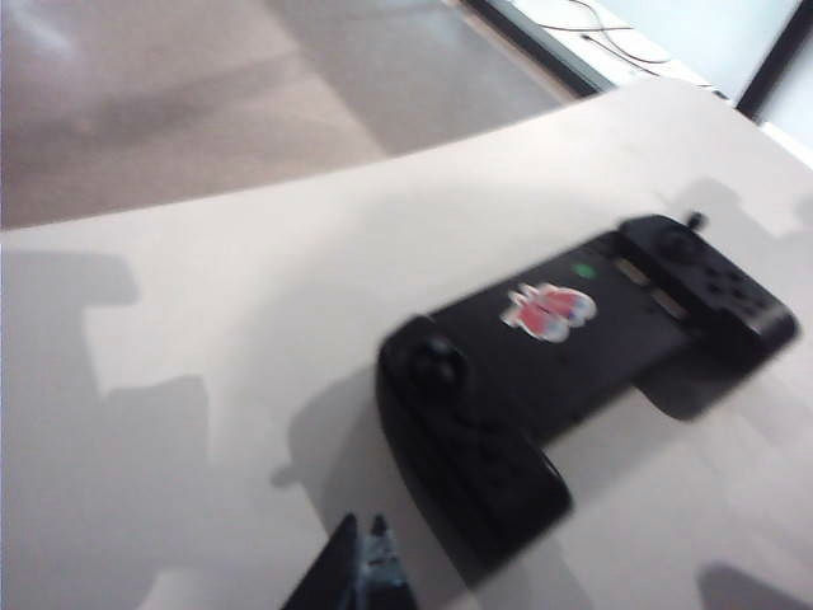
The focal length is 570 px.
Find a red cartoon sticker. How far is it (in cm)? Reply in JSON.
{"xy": [546, 310], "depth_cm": 29.6}
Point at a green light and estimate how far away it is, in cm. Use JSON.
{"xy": [582, 270], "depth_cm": 31.8}
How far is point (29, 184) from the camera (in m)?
1.256
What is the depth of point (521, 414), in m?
0.242
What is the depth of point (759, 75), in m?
1.323
